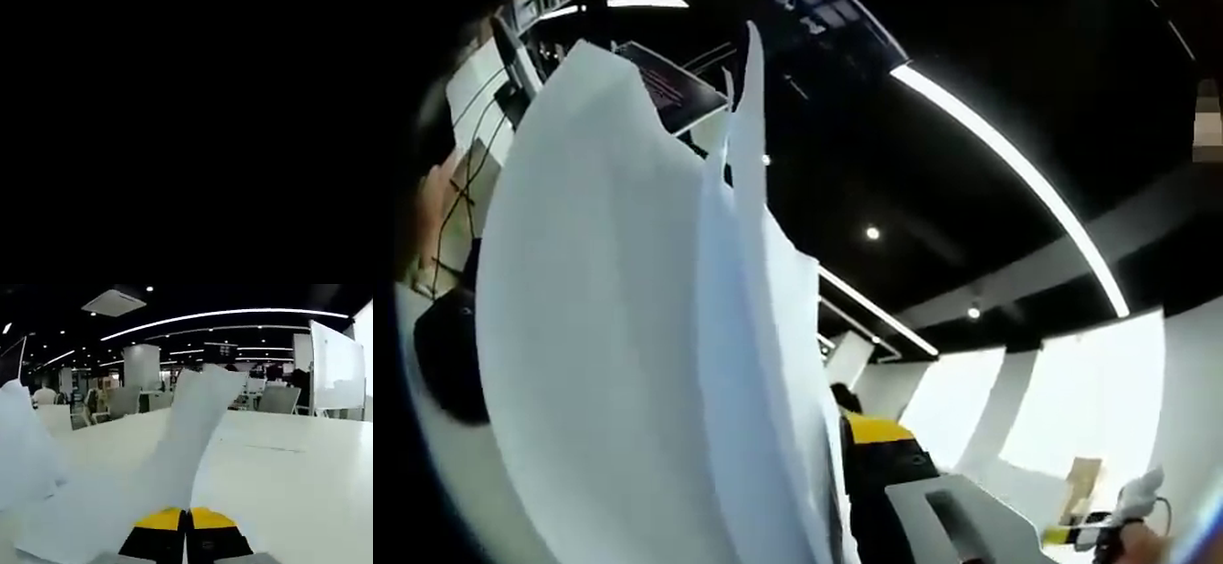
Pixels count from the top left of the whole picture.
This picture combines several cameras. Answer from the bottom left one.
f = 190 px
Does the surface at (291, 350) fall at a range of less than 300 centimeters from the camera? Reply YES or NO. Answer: NO
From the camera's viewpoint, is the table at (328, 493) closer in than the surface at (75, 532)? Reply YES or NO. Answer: NO
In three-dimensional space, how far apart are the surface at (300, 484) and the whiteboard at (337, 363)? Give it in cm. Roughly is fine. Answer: 130 centimeters
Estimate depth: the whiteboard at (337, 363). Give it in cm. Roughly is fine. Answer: 99 centimeters
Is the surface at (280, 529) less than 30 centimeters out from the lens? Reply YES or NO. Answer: YES
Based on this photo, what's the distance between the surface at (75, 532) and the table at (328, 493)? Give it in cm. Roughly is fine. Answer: 34 centimeters
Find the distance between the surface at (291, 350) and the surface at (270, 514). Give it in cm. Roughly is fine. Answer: 604 centimeters
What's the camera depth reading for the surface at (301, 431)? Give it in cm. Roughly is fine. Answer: 56 centimeters
